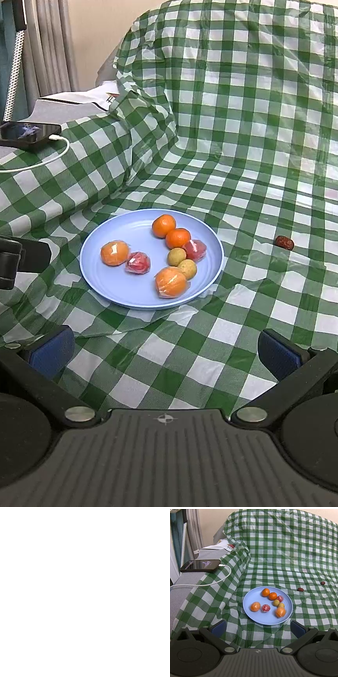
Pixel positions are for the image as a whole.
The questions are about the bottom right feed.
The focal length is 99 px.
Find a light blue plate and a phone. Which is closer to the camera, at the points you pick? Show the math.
Light blue plate: pixel (256, 618), depth ~ 35.2 cm
Phone: pixel (200, 565), depth ~ 30.1 cm
Depths: 30.1 < 35.2
Closer: phone
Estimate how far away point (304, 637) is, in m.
0.075
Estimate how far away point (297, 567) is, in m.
0.621
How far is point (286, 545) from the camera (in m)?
0.588
